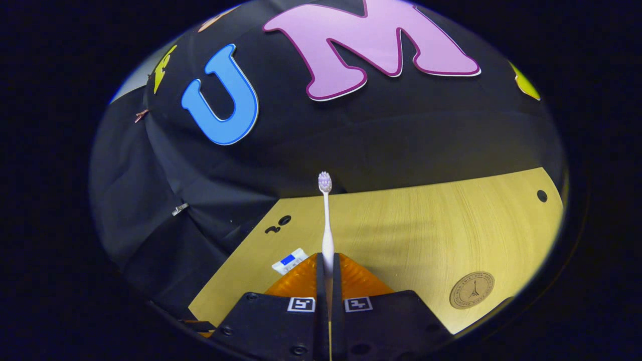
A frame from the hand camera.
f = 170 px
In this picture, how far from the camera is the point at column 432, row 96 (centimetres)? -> ~20.6 centimetres.
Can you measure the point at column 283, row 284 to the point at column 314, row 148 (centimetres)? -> ~36.1 centimetres.
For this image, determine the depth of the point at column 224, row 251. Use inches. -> ~30.1 inches.
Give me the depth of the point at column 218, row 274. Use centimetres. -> ~39.3 centimetres.
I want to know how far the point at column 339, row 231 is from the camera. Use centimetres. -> ~41.7 centimetres.
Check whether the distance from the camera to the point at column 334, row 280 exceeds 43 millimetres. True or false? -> True.
